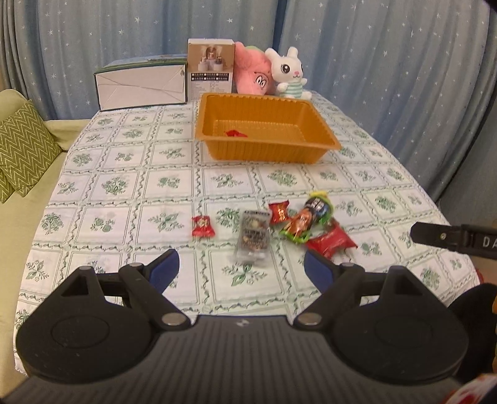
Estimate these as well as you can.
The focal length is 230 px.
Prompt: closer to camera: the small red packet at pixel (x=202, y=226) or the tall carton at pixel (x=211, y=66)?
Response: small red packet

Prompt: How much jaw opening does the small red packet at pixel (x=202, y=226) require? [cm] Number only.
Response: 2.6

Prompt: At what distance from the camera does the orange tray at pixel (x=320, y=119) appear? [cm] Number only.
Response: 47.3

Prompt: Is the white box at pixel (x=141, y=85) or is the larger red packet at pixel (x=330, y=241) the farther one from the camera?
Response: white box

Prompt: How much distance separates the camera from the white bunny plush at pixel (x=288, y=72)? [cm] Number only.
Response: 59.9

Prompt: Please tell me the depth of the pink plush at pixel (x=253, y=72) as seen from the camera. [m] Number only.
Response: 0.621

